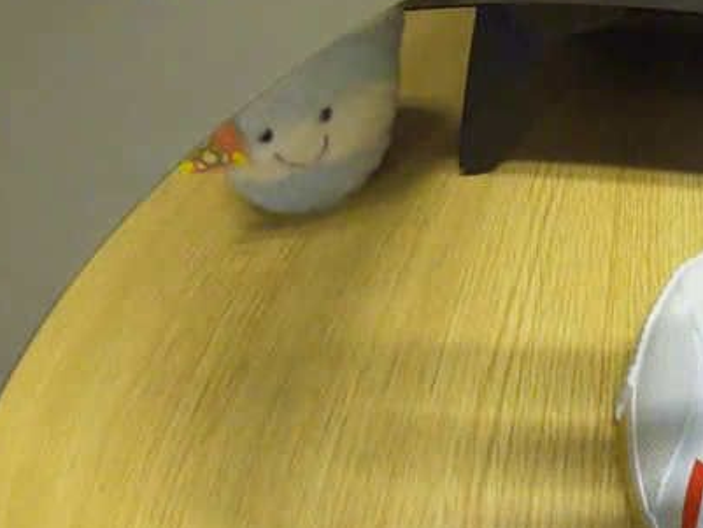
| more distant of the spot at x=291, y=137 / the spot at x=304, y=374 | the spot at x=291, y=137 |
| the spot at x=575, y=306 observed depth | 218 mm |
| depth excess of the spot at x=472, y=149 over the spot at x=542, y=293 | 67 mm |
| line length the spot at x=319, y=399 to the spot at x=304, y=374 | 16 mm |
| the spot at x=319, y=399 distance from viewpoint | 228 mm |
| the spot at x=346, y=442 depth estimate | 209 mm |
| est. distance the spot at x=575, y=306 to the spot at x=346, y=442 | 114 mm |
